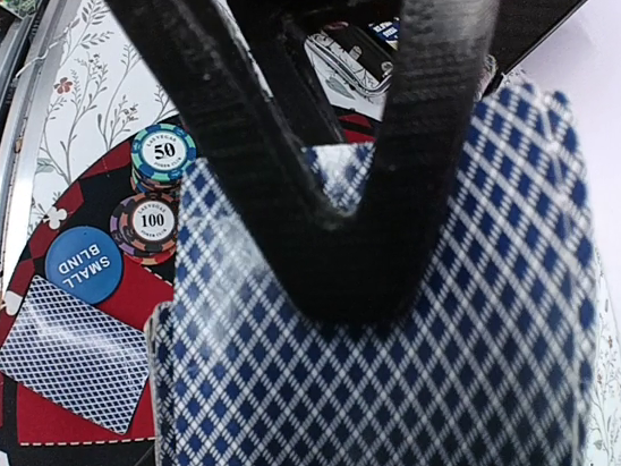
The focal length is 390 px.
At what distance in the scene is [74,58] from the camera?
0.24 meters

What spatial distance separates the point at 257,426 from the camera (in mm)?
46

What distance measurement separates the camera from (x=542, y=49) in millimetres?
562

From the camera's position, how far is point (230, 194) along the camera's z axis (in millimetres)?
49

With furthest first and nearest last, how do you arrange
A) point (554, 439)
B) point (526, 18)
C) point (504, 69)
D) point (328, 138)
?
point (504, 69), point (526, 18), point (328, 138), point (554, 439)

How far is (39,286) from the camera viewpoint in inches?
7.14

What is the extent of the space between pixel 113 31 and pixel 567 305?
0.35 m

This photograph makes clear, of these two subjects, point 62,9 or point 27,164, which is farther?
point 62,9

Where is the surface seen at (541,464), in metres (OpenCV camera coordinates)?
(0.031, 0.031, 0.039)

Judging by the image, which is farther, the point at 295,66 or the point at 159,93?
the point at 159,93

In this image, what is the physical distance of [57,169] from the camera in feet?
0.70

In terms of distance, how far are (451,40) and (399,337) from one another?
0.115ft

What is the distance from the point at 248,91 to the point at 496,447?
0.06 m

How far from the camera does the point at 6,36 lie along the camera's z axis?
21.9 cm

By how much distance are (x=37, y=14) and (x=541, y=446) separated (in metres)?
0.42

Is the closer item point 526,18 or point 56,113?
point 56,113

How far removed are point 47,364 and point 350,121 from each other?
302mm

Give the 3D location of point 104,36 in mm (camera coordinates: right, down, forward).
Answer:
(-171, -162, 260)

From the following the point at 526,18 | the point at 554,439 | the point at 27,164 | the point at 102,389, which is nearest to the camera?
the point at 554,439

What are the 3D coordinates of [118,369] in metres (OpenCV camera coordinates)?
(-0.108, 0.078, 0.190)

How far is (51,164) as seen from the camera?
0.21 m

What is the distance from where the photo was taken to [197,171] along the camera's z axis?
65 millimetres

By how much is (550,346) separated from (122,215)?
225 mm
